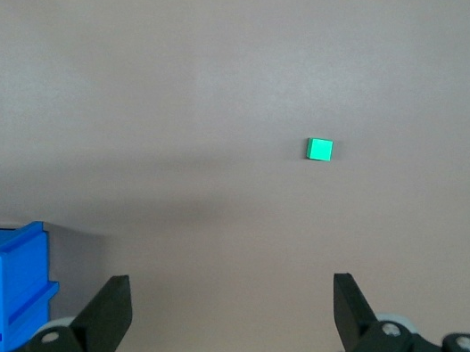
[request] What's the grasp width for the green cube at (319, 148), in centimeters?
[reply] 4.2 centimeters
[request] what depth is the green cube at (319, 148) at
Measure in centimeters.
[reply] 59.4 centimeters
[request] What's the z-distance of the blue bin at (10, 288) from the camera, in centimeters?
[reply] 51.5 centimeters
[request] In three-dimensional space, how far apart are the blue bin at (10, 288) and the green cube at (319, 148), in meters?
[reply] 0.531 meters
